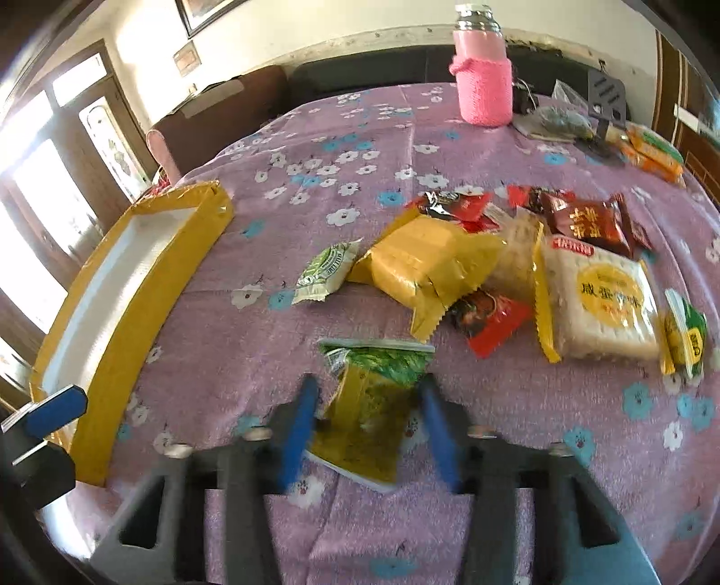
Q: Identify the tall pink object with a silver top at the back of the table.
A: It is a bottle, likely a thermos, with a pink knitted sleeve.
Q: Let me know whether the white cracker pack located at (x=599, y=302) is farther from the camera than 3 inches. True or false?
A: true
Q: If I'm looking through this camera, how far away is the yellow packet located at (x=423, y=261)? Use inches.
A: approx. 5 inches
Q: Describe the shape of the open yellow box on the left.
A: Long, shallow and rectangular.
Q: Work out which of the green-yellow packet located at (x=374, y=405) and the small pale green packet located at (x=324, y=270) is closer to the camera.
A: the green-yellow packet
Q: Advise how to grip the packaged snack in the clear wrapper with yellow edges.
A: Gently, to avoid crushing it.
